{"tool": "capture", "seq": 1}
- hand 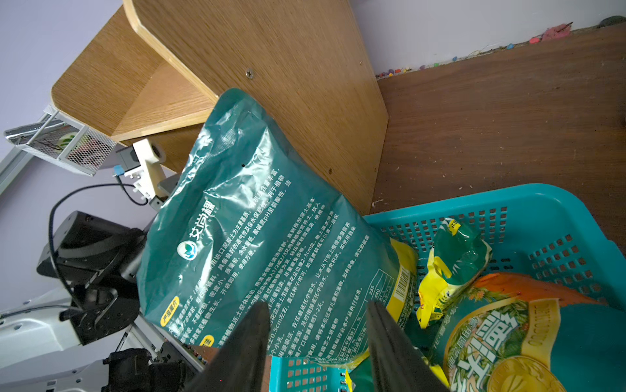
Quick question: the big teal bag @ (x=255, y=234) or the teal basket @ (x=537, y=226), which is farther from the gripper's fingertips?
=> the teal basket
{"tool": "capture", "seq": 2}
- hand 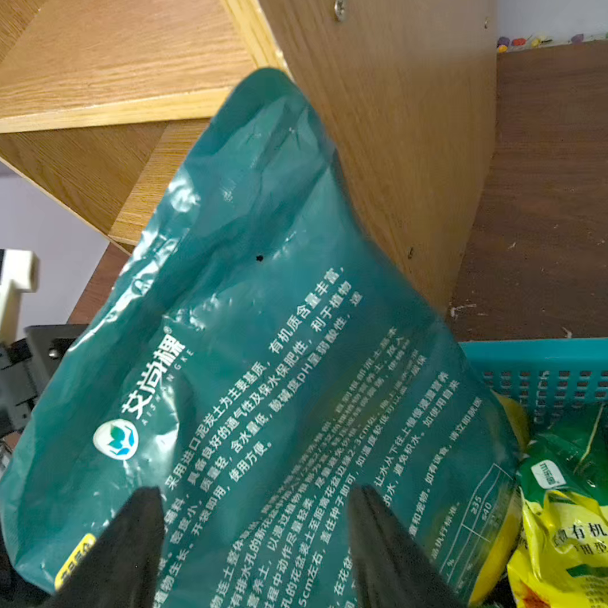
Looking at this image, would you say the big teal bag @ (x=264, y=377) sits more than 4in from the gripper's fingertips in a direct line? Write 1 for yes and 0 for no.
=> 0
